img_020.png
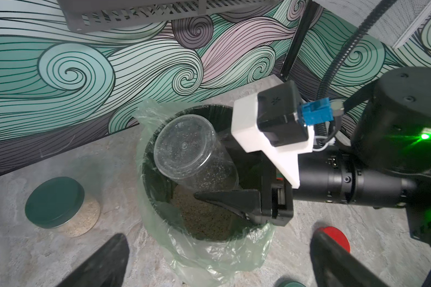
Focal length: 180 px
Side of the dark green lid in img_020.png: left.
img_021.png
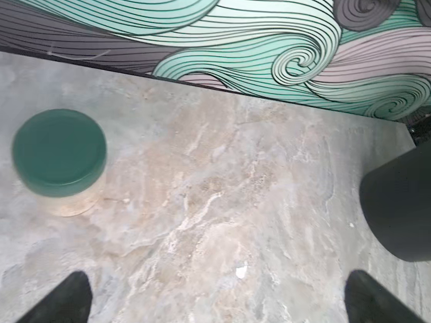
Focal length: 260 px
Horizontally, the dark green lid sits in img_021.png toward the left.
